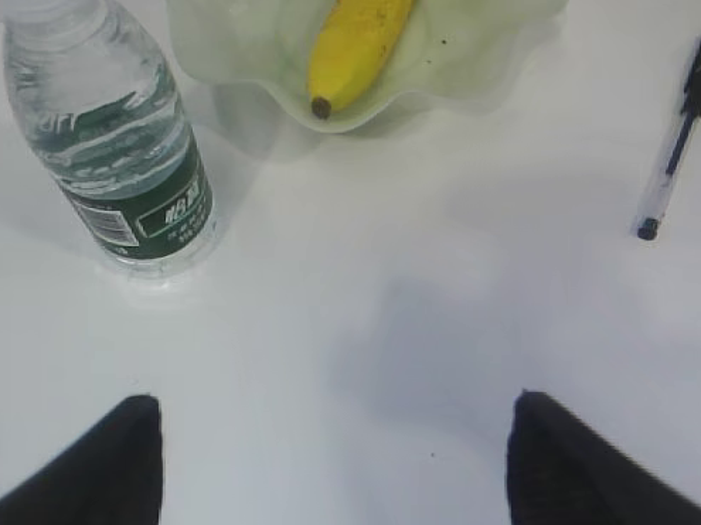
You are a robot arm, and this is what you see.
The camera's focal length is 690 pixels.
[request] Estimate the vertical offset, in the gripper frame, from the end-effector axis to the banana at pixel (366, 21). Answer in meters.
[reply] up: 0.058 m
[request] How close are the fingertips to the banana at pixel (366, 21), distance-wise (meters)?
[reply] roughly 0.293 m
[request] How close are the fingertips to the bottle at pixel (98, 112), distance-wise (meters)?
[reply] roughly 0.162 m
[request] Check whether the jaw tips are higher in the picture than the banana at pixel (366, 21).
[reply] no
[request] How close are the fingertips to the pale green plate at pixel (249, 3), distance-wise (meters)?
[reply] roughly 0.352 m
